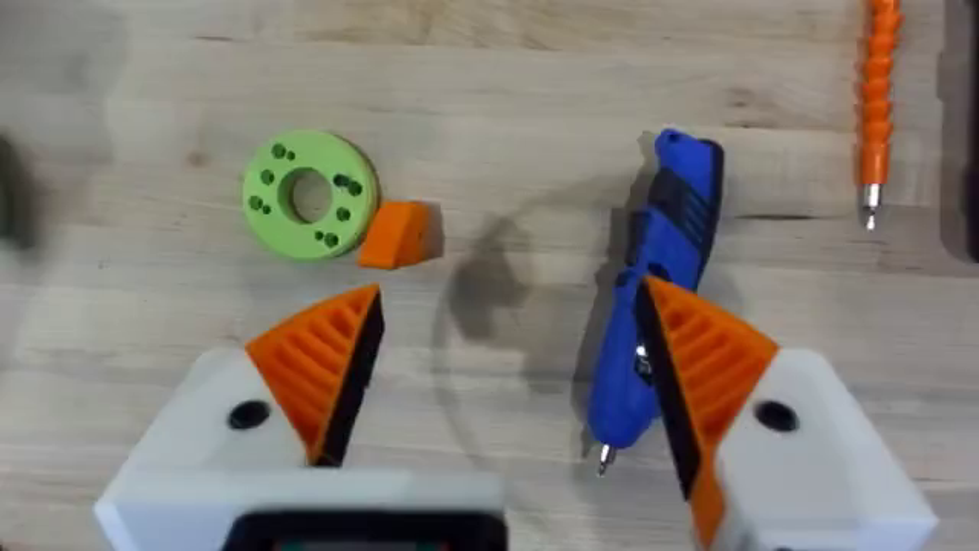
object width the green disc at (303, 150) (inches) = 3.5
